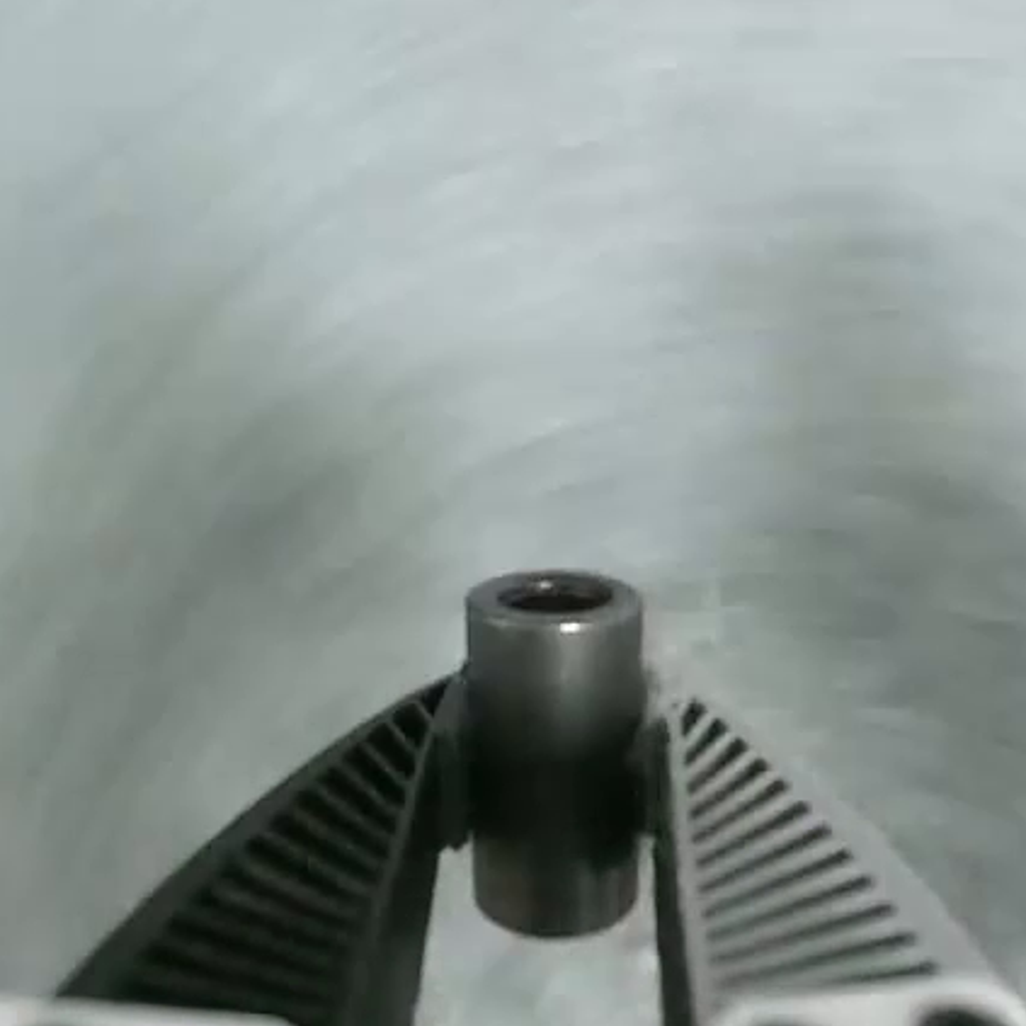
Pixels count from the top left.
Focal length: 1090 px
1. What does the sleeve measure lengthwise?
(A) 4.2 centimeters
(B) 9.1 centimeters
(A) 4.2 centimeters
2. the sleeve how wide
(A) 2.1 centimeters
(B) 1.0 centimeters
(A) 2.1 centimeters
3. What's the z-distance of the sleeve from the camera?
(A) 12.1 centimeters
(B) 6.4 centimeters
(A) 12.1 centimeters
